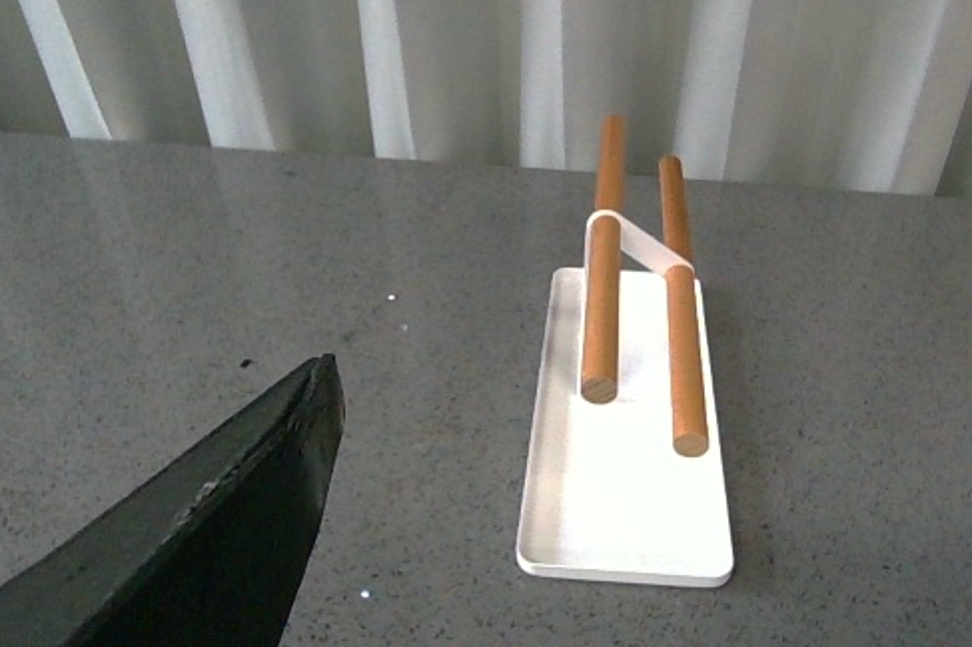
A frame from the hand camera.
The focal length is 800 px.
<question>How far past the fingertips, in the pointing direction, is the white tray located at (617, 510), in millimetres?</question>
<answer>Around 210 mm</answer>
